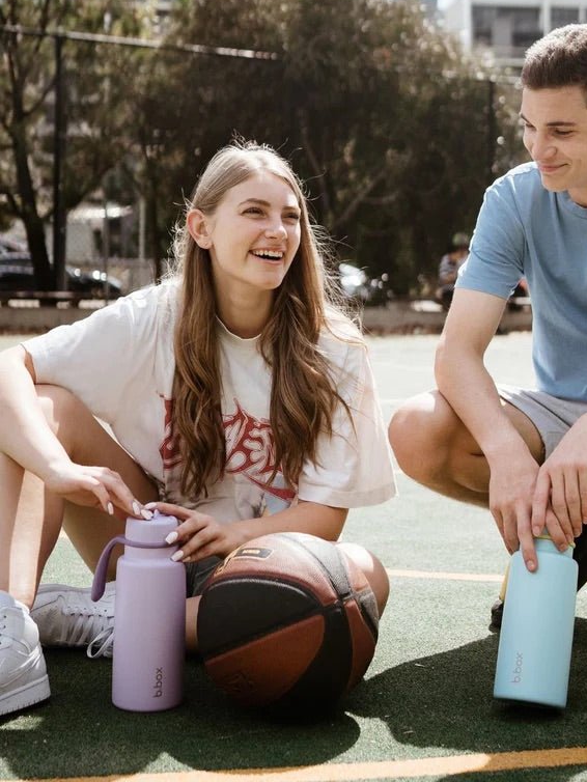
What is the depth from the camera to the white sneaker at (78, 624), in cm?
294.7
